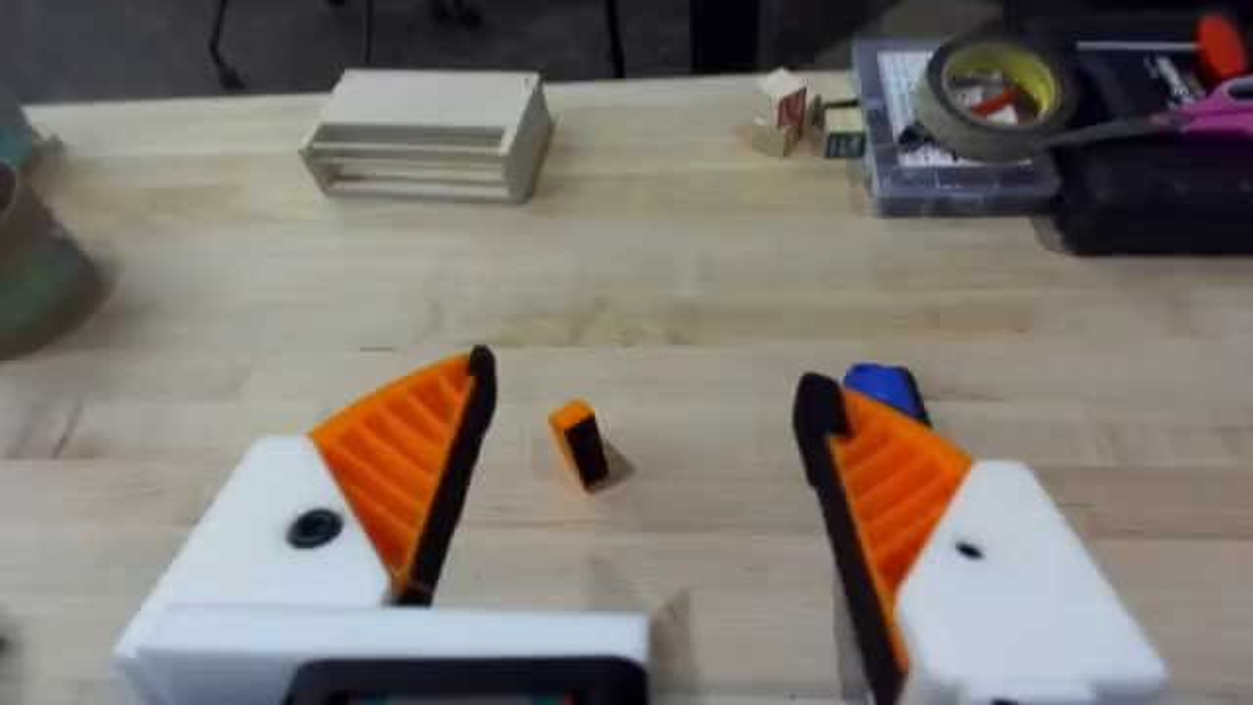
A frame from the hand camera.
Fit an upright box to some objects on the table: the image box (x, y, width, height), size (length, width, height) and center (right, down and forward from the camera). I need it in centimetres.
orange and black block: [548, 400, 63, 92]; [2.4, 1.7, 8.7]; [-2.6, 5.7, 42.0] cm

